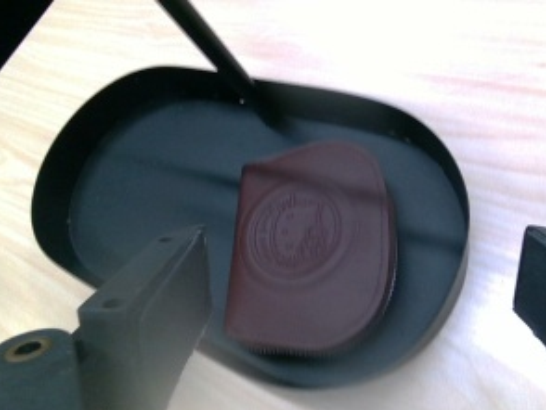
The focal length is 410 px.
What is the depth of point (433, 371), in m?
0.18
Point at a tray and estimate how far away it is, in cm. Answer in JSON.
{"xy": [73, 167], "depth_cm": 30.6}
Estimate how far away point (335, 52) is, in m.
0.28
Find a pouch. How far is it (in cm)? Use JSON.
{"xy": [314, 245], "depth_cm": 19.3}
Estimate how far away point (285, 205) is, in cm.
20.7
